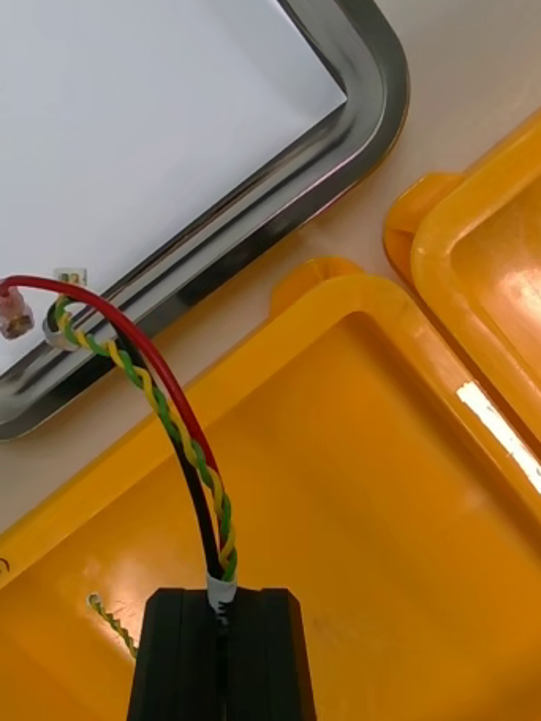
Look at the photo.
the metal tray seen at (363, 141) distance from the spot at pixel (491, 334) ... 9.0 cm
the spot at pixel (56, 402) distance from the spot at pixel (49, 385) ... 0.8 cm
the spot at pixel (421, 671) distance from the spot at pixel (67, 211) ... 32.8 cm
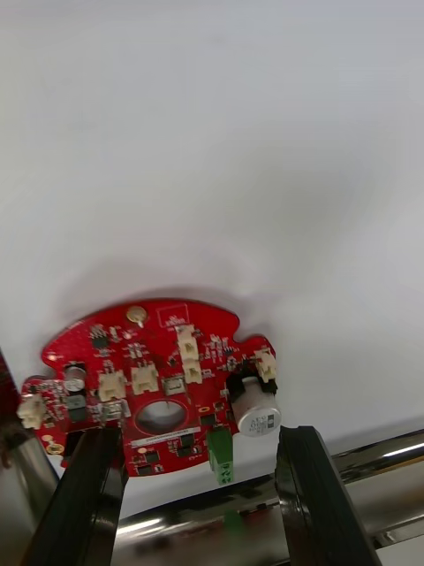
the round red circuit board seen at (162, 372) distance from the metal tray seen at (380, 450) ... 12.3 cm
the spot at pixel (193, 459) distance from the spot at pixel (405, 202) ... 13.5 cm
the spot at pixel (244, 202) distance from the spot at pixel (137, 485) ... 12.9 cm
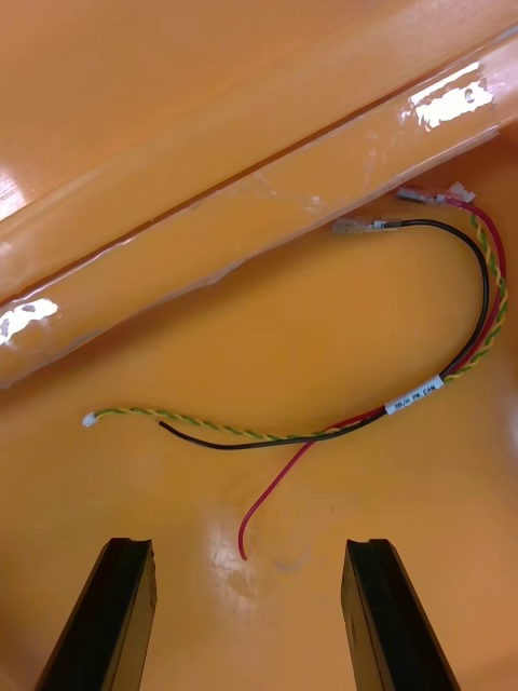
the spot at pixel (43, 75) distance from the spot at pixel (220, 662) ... 26.2 cm
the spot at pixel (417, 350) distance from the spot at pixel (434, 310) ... 1.7 cm
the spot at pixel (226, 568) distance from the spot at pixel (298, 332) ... 11.5 cm
